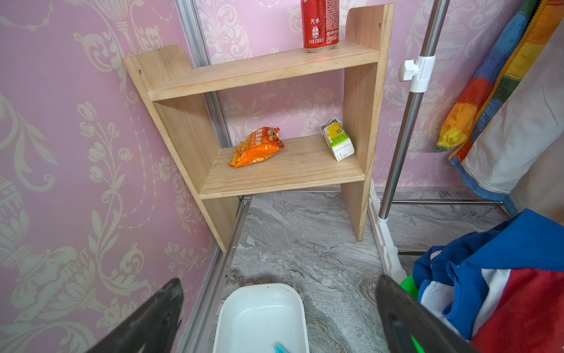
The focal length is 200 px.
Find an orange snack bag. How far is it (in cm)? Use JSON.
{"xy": [263, 143], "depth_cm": 47.7}
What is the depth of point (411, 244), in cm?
52.0
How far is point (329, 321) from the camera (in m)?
0.410
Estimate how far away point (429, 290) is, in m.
0.323
